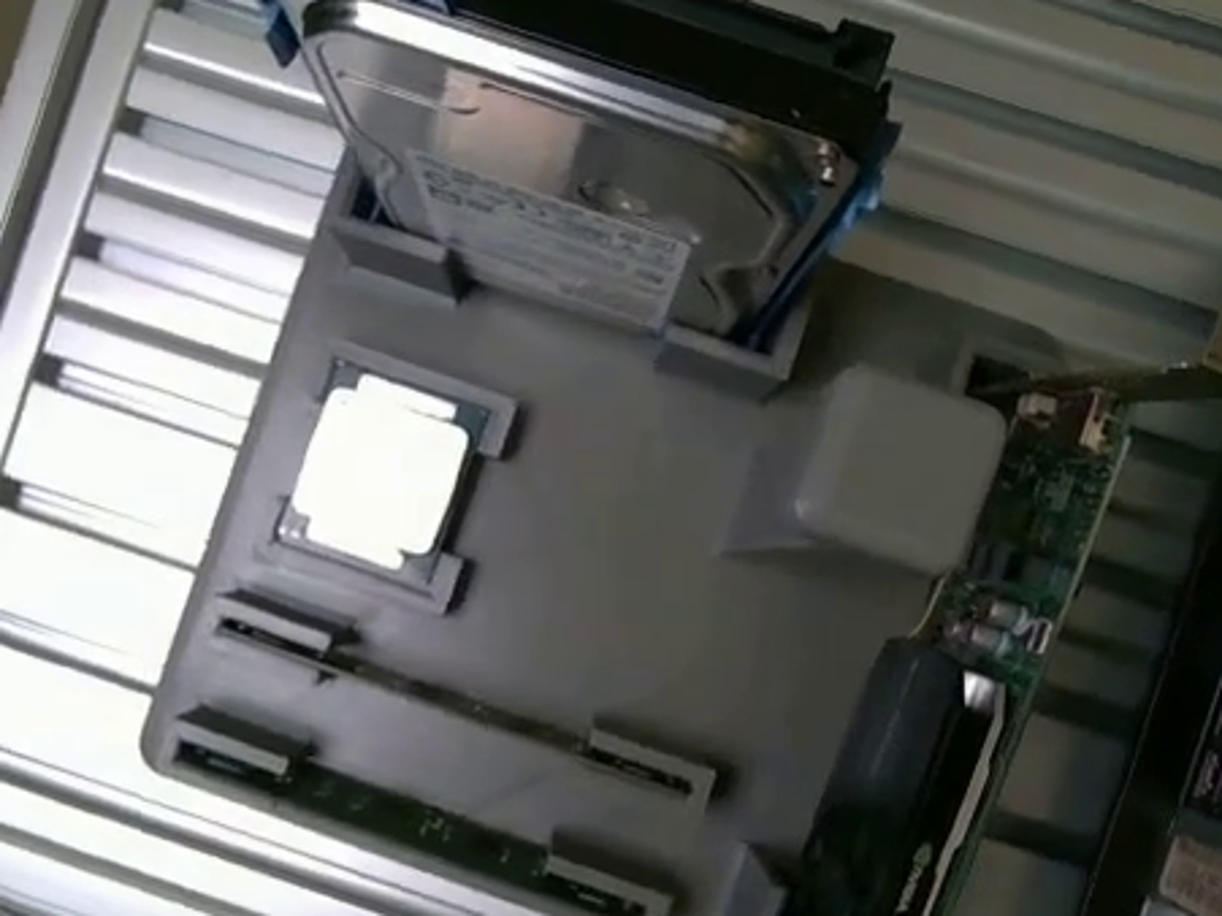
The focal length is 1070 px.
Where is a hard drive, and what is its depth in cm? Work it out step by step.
Position in the image: (635, 150)
Endpoints: (291, 31), (856, 214)
Apparent size = sqrt((856 - 291)**2 + (214 - 31)**2) = 594 px
Actual size ~ 10.2 cm
Depth = focal length * actual size / apparent size = 1070 * 10.2 / 594 = 18.4 cm
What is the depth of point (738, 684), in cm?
30.7
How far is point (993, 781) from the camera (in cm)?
23.1
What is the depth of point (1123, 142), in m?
0.314
